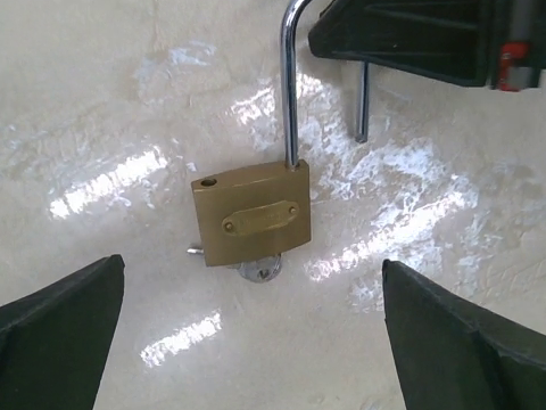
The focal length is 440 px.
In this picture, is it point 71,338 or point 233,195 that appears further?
point 233,195

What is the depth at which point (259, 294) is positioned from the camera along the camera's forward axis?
247 millimetres

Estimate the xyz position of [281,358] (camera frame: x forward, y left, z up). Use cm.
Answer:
(25.1, -0.5, -8.6)

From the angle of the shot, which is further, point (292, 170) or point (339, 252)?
point (339, 252)

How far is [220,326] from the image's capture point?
248 mm

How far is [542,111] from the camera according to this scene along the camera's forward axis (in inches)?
9.37

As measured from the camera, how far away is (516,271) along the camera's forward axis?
24.9cm

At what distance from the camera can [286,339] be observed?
250 mm

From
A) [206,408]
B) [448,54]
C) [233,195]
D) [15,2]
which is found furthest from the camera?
[206,408]

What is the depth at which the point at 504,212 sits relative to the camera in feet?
0.802

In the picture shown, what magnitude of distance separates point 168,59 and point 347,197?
0.391 feet

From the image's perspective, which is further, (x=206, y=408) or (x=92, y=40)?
(x=206, y=408)

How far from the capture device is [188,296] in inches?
9.67

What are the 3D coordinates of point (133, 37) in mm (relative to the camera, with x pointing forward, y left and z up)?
(227, 72, 87)

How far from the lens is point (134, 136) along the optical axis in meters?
0.234

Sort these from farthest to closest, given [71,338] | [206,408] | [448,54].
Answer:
1. [206,408]
2. [448,54]
3. [71,338]

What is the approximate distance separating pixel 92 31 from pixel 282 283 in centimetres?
16.6

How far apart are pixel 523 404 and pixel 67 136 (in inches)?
9.11

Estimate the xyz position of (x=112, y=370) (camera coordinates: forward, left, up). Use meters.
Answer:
(0.250, 0.090, -0.093)

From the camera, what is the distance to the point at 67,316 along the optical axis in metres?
0.107

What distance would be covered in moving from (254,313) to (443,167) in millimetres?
131

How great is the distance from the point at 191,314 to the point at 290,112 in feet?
0.402

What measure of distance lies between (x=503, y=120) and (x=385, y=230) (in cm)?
8.8
